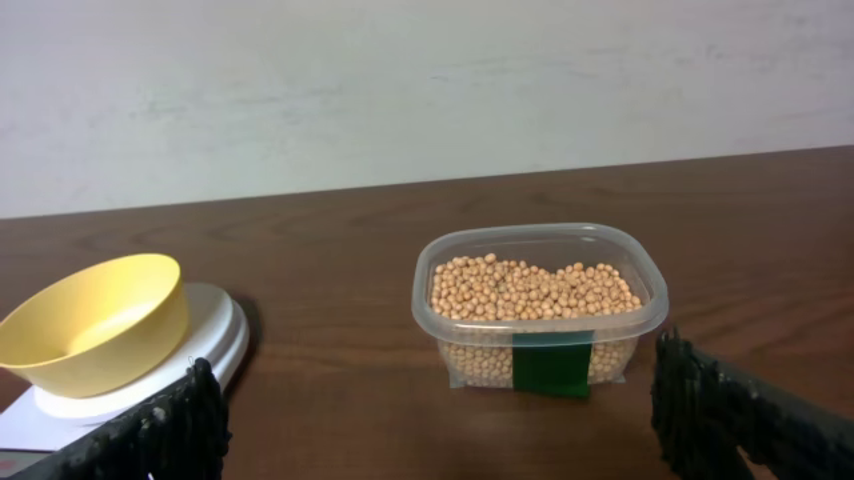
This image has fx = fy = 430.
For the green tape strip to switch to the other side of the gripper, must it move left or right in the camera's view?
left
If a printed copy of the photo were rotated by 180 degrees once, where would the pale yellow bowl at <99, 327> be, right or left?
right
